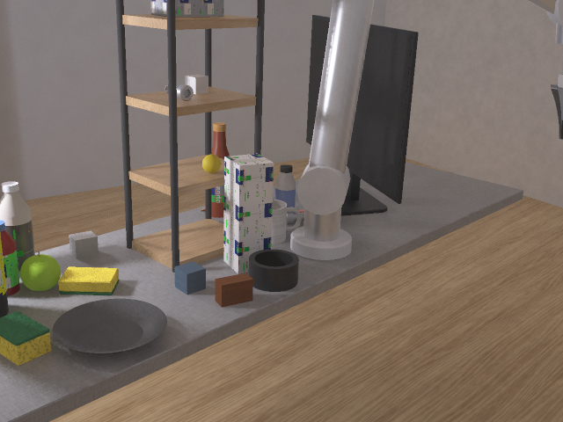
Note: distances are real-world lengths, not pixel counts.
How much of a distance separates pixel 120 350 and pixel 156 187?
1.327ft

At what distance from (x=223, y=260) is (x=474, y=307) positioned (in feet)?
5.290

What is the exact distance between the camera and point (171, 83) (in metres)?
1.215

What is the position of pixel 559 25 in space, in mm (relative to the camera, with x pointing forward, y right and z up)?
(1252, 519, 348)

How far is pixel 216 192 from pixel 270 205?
336 mm

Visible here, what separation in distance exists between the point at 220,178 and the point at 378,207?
0.533 meters

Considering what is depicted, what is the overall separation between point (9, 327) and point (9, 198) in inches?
12.39

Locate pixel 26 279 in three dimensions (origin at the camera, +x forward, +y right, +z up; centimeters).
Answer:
(120.7, -46.4, -12.4)

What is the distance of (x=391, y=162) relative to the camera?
60.05 inches

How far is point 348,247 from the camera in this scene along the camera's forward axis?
4.730 ft

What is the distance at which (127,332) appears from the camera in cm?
110.0

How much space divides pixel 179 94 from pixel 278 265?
1.282ft

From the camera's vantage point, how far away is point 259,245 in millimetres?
1344

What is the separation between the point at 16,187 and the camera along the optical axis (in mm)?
1254

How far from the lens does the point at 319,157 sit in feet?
4.519

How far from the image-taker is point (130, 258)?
4.593 ft

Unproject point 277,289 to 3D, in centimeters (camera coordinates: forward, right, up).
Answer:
(127.2, -0.8, -15.0)

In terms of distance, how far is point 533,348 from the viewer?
7.923 ft
